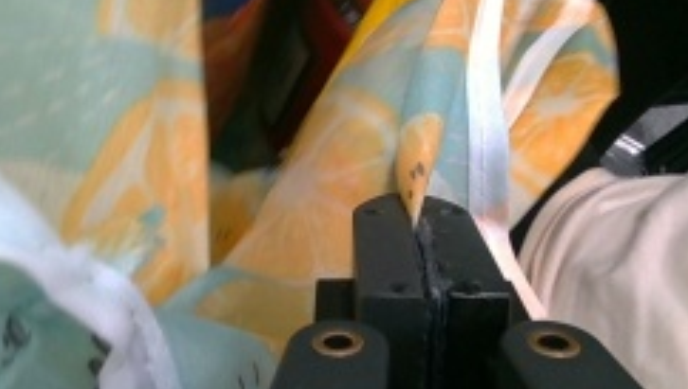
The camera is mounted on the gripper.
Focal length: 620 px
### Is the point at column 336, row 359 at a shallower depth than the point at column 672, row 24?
yep

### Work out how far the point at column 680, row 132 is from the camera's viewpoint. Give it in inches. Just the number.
57

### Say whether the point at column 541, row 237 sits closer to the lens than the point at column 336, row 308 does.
nope

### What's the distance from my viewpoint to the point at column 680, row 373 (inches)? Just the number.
9

